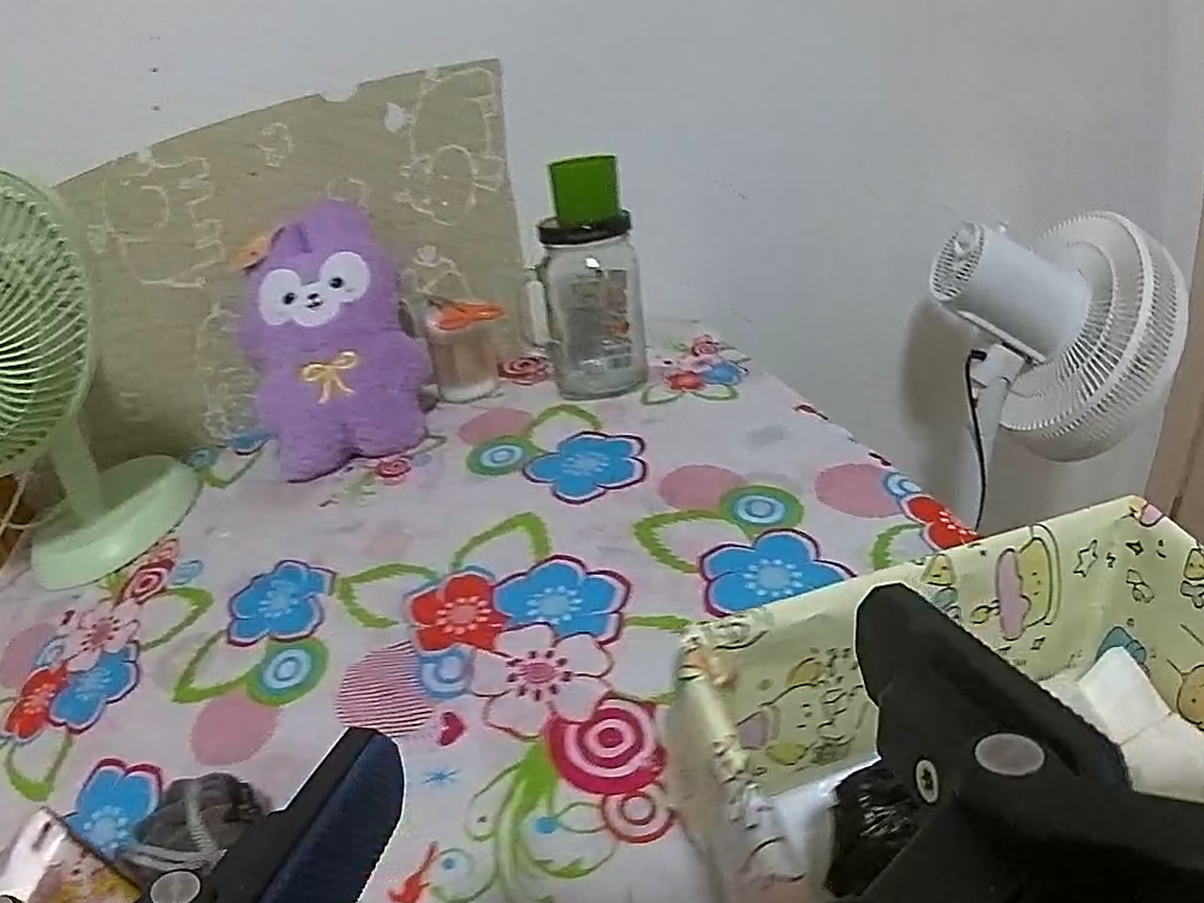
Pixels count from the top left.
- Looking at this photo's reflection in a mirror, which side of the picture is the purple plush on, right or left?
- Right
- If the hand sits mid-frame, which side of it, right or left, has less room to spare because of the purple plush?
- Left
